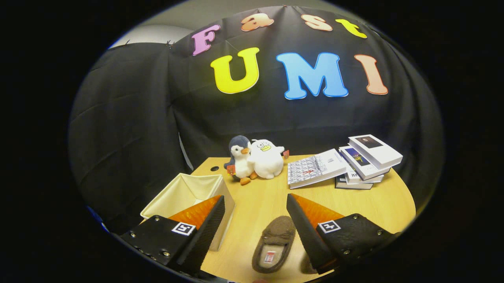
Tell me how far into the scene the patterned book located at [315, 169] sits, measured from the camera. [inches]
19.2
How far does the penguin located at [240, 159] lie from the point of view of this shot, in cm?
56.3
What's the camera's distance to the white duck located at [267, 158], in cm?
55.5
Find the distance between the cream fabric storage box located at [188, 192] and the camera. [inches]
16.4
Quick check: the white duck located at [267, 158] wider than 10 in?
nope
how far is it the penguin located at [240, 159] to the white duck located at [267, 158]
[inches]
4.6
